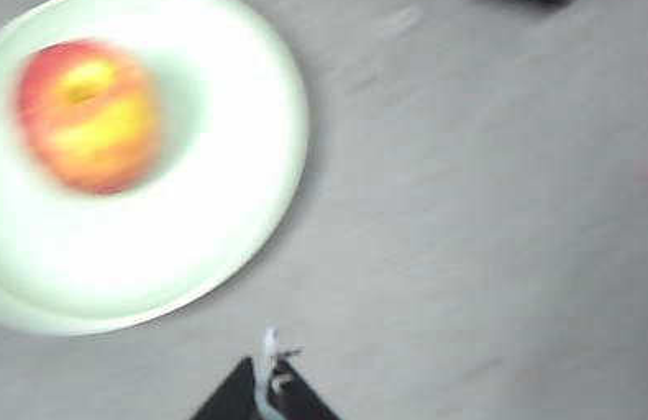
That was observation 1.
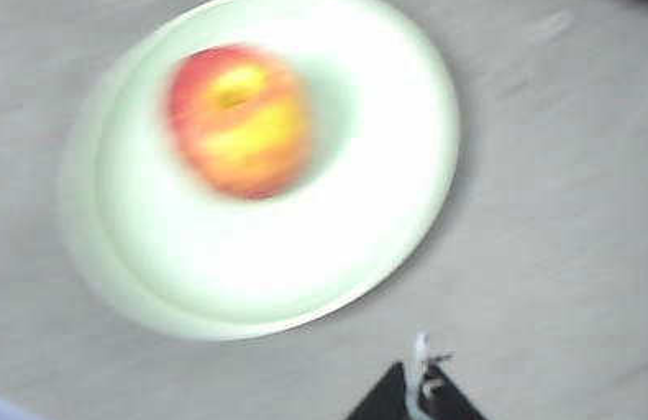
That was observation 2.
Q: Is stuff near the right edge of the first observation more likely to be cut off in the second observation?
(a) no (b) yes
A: b
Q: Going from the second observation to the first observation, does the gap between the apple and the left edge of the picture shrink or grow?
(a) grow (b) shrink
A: b
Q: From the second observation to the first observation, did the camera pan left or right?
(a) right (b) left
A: a
